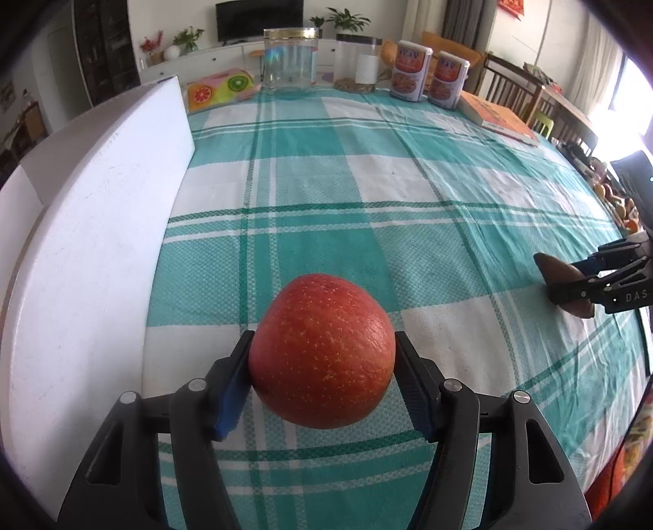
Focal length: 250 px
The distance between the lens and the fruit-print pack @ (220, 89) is 11.8 inches.
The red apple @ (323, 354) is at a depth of 2.9 inches.
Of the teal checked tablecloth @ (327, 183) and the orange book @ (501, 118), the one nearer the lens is the teal checked tablecloth.
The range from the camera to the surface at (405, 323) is 5.9 inches.
